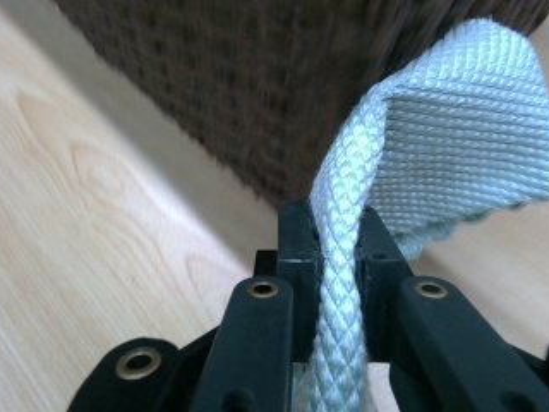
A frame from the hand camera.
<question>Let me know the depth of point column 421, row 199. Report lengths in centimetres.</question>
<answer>12.1</answer>
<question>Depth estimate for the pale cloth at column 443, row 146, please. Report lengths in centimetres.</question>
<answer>10.2</answer>
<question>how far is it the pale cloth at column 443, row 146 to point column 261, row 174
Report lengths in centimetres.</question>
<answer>9.0</answer>
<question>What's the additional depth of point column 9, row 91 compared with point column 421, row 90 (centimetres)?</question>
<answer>14.4</answer>
